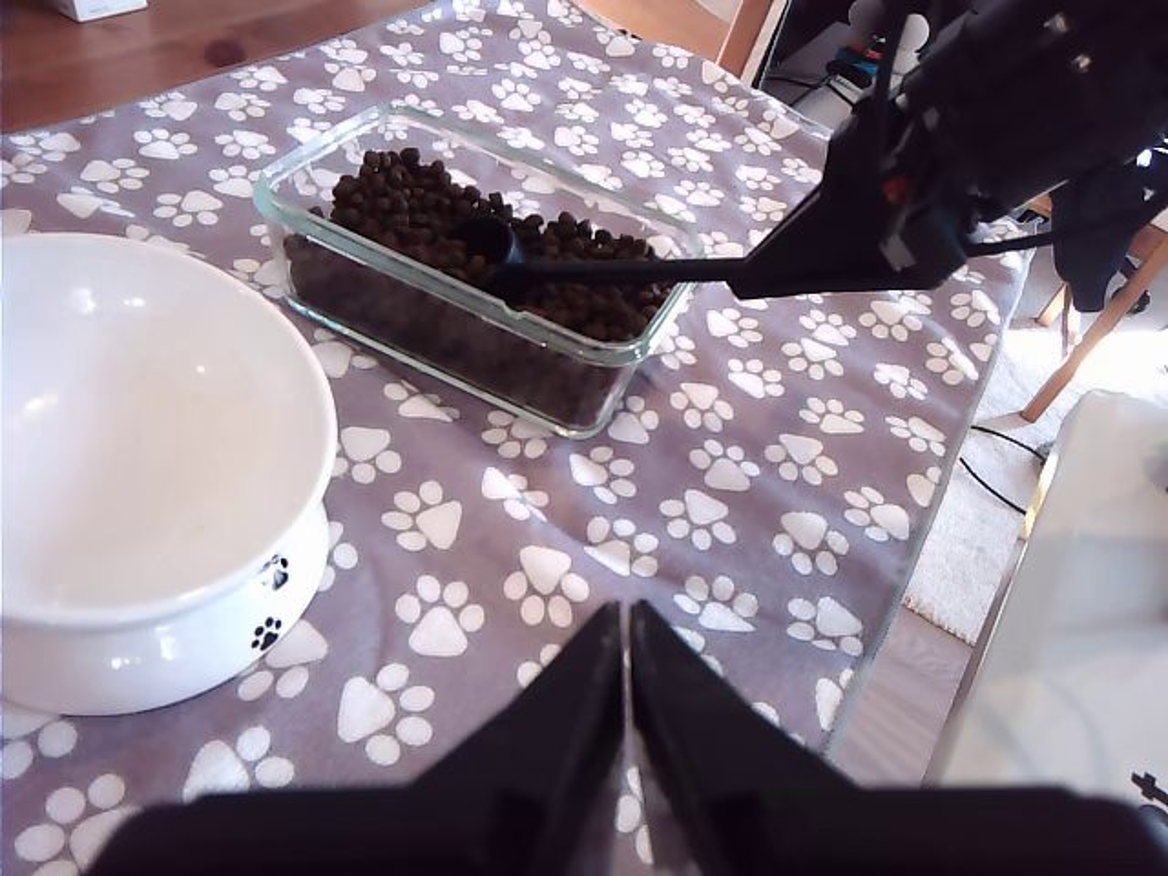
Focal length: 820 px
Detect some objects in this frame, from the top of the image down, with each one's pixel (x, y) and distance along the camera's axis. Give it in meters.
1. rectangular glass container: [375, 296], 0.355 m
2. white pet bowl: [170, 435], 0.271 m
3. paw print tablecloth: [771, 479], 0.381 m

